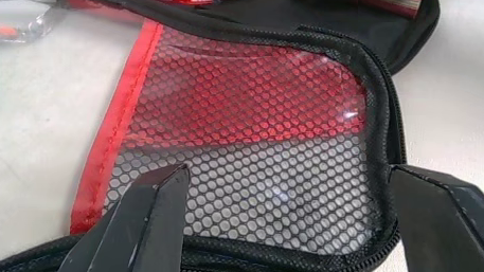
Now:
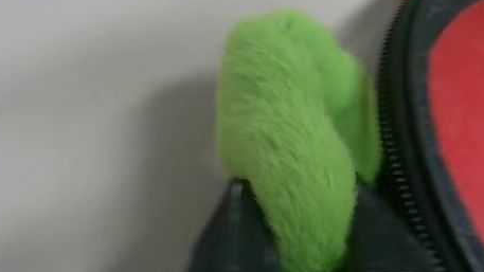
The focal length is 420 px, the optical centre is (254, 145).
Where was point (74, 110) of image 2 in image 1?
out of view
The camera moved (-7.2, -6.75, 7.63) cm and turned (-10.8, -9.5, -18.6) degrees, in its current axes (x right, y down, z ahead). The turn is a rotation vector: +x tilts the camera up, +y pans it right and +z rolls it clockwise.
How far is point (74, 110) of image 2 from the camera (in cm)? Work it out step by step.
Match in image 1: out of view, so can't triangulate
Depth ≈ 10.9 cm
